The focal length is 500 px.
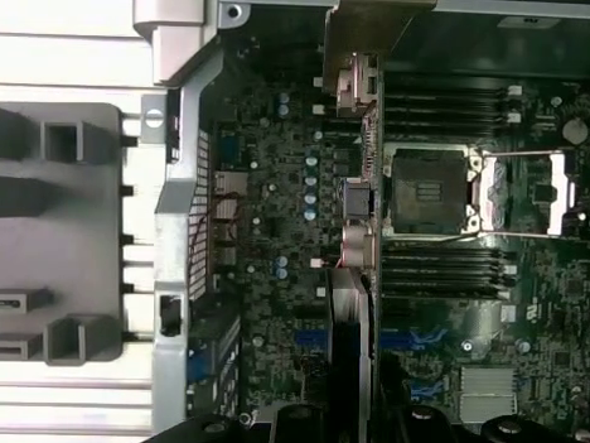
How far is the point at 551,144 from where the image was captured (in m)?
0.37

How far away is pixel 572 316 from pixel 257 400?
26.0cm

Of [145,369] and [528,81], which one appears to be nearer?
[528,81]

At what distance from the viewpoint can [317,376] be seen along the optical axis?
0.14 metres

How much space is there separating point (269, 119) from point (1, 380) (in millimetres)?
306

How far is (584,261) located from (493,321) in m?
0.09

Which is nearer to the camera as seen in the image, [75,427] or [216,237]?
[216,237]

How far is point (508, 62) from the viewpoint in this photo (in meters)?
0.34

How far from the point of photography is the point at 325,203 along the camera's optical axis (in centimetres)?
38.4

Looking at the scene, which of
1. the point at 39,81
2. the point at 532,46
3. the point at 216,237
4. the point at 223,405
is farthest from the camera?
the point at 39,81

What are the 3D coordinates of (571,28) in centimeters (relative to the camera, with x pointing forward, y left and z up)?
(24.8, -14.4, 10.1)

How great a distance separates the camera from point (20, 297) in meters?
0.39

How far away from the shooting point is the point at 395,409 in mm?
112

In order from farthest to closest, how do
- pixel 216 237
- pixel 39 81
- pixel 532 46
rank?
pixel 39 81 → pixel 216 237 → pixel 532 46

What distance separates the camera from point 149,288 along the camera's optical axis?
0.41 metres

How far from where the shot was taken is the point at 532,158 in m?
0.38

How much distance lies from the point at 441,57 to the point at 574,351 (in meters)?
0.25

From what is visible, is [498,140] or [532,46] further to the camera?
[498,140]

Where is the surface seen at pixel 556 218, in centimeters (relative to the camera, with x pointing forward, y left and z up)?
(33.1, -18.1, 0.2)

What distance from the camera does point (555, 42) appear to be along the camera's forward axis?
0.28m

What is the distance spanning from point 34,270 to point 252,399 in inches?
8.01

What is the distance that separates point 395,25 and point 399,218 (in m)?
0.26

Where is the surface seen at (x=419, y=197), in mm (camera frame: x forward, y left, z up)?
(379, -96, 19)
